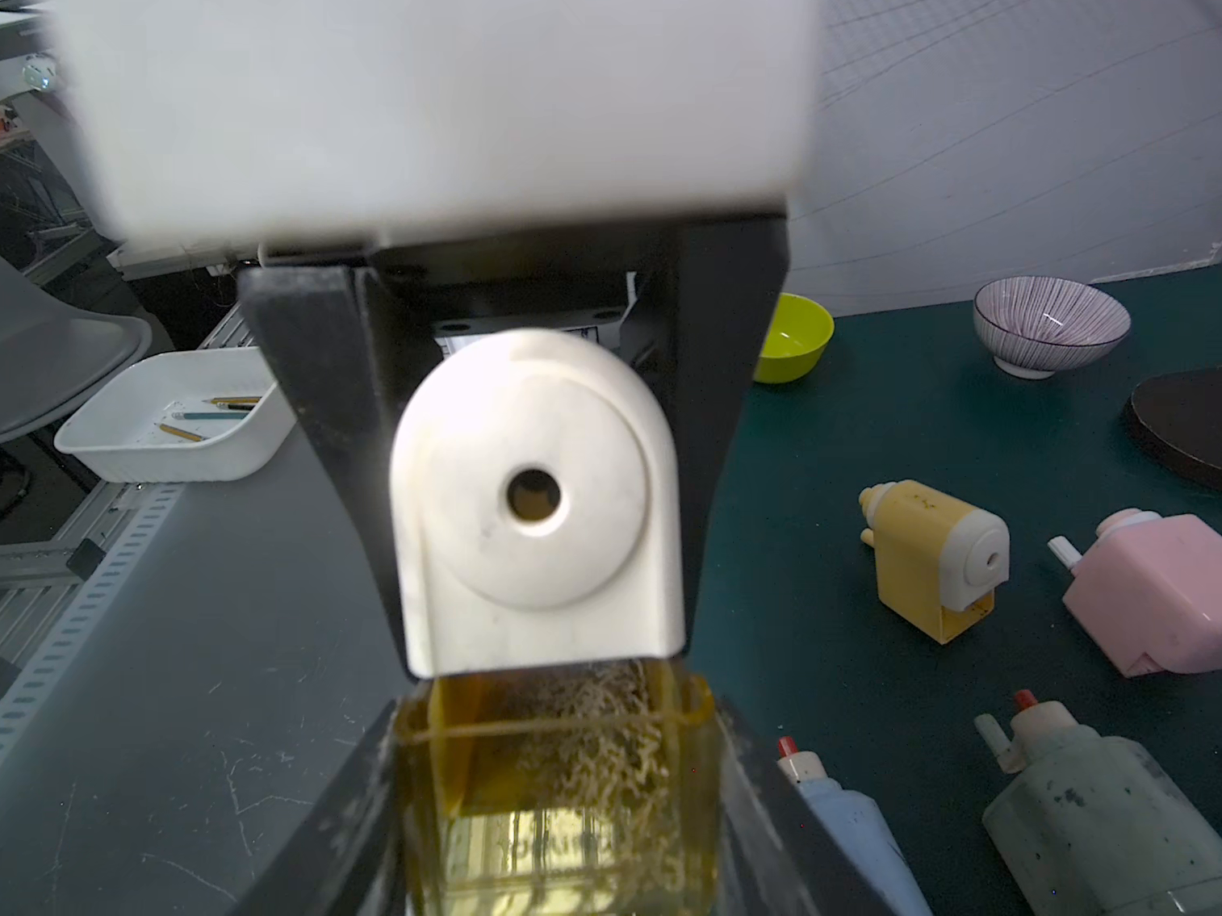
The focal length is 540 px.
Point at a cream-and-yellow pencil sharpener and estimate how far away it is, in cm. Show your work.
Location: (939, 544)
Edges: (900, 614), (951, 496)
Apparent size = √((951 - 900)² + (614 - 496)²) = 129 px
True size ≈ 8.6 cm
Distance = focal length × true size / apparent size = 540 × 8.6 / 129 = 36.0 cm
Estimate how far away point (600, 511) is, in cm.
6.7
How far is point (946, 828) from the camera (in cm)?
30.2
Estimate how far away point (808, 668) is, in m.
0.372
